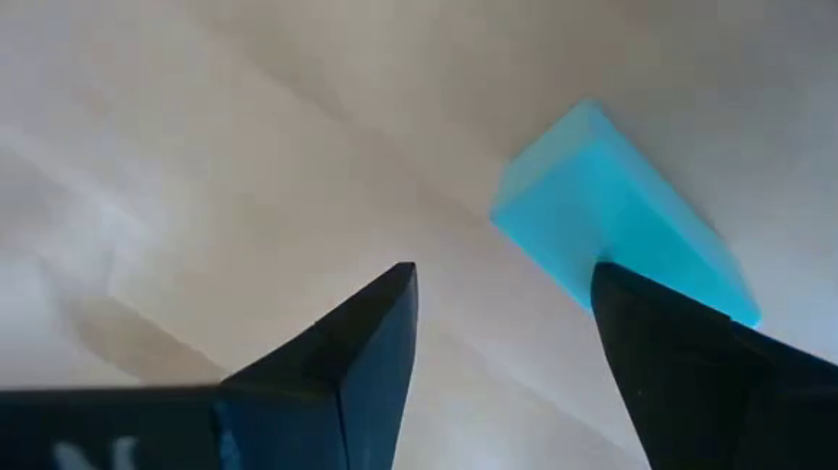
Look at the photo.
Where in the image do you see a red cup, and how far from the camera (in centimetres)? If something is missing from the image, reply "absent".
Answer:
absent
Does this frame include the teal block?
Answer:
Yes.
